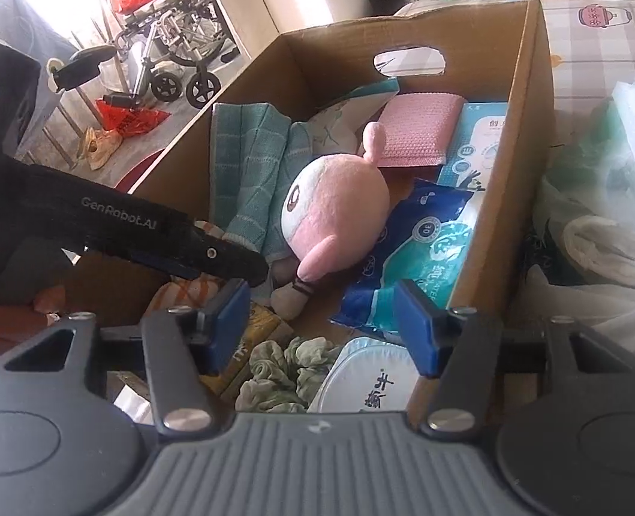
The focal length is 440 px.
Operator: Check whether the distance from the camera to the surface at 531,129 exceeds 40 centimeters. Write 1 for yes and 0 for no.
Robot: 0
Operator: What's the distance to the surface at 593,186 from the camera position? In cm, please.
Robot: 22.1
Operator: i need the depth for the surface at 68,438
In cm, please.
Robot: 5.2
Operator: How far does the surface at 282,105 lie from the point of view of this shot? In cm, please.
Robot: 47.6
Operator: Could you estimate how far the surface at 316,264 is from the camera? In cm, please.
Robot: 31.3
